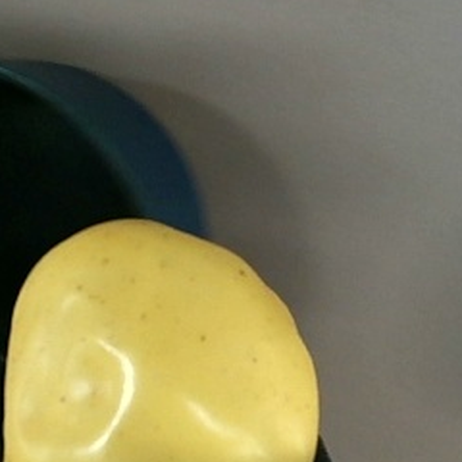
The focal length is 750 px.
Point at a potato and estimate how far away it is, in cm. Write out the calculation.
Location: (160, 385)
Edge pixels: (4, 437), (316, 437)
Size in pixels = 316 - 4 = 312 px
Real size ≈ 5.6 cm
Depth = focal length · real size / size in pixels = 750 · 5.6 / 312 = 13.5 cm
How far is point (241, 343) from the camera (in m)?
0.13
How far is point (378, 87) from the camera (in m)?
0.29
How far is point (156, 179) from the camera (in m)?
0.26
